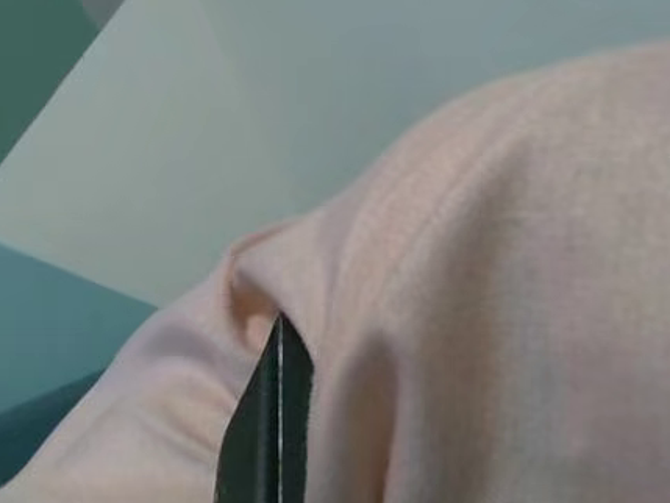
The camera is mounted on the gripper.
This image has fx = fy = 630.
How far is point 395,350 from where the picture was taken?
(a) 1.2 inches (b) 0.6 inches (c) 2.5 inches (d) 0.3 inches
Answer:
c
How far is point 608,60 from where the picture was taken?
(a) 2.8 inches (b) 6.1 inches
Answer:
a
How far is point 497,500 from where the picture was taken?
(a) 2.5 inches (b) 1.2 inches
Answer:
a
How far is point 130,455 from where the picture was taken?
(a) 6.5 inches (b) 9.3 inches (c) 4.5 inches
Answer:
c
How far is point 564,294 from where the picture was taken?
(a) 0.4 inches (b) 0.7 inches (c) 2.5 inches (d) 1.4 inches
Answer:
c
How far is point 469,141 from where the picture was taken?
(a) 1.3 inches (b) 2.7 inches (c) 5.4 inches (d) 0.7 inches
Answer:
b
